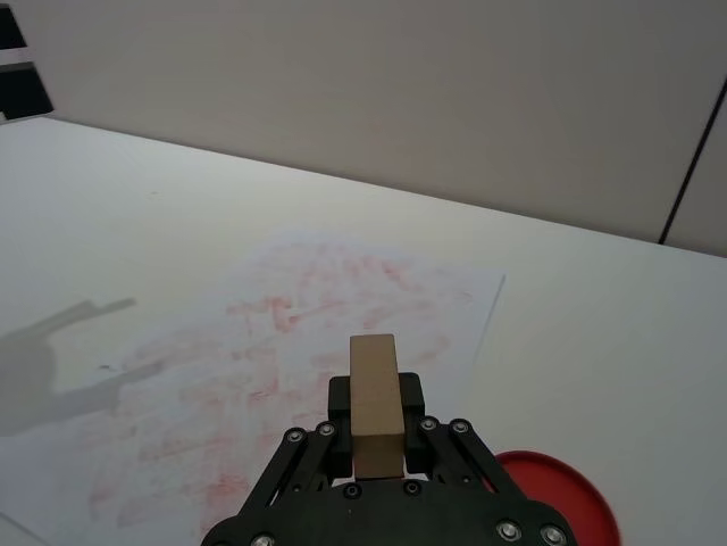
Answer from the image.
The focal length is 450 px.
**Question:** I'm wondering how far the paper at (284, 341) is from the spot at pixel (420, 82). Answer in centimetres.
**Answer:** 29.5 cm

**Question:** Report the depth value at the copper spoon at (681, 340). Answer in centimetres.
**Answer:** I can't find the copper spoon in this picture.

